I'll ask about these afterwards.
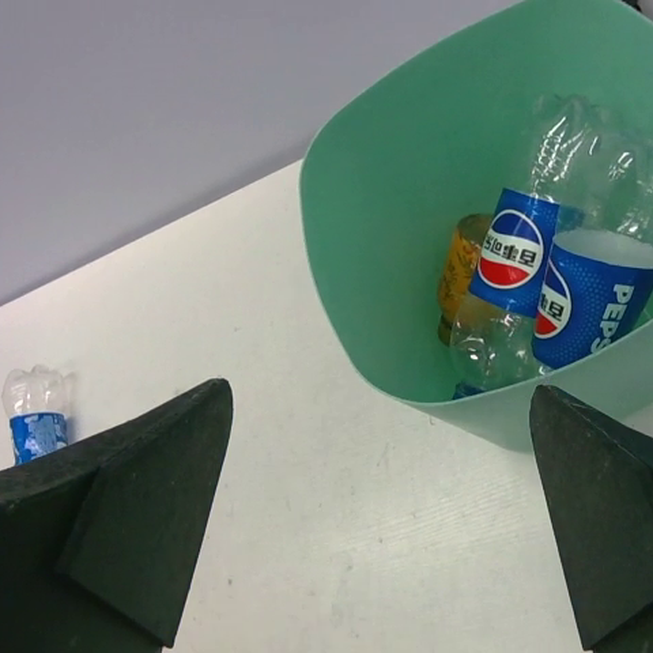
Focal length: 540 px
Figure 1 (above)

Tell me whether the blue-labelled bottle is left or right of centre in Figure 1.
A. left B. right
B
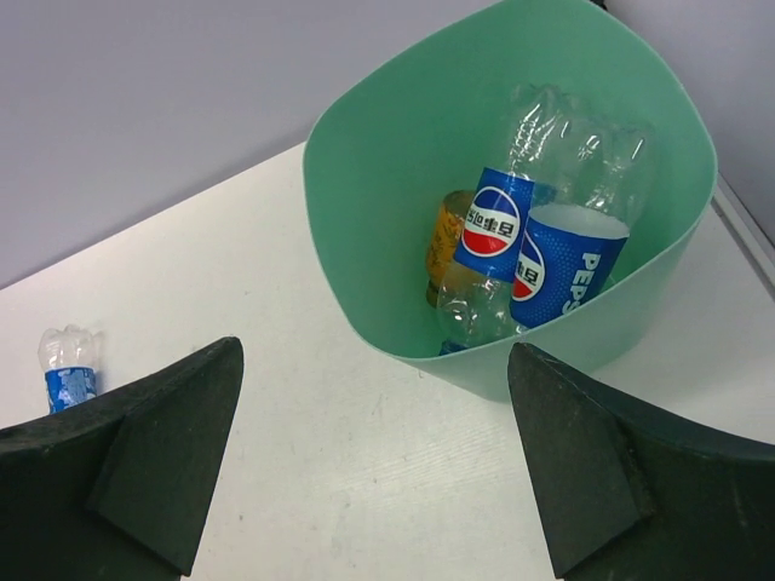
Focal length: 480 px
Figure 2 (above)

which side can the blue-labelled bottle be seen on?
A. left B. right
B
